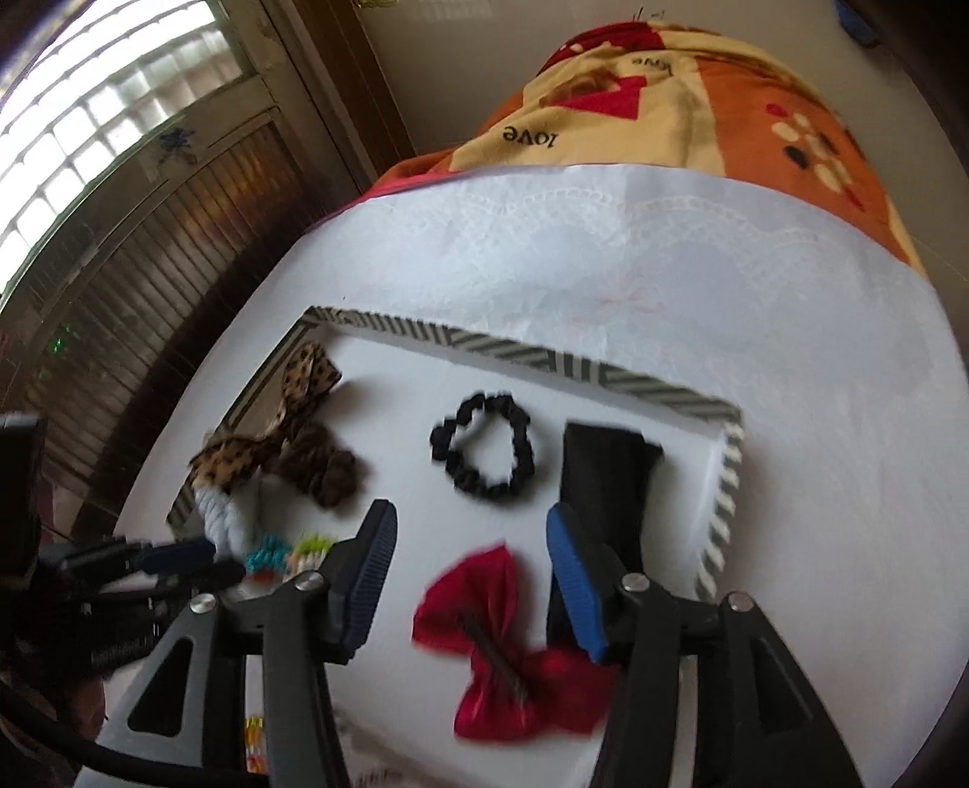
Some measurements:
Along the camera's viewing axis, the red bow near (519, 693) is 5 inches out.
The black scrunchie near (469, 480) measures 2 inches across.
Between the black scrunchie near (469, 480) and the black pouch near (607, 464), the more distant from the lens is the black scrunchie.
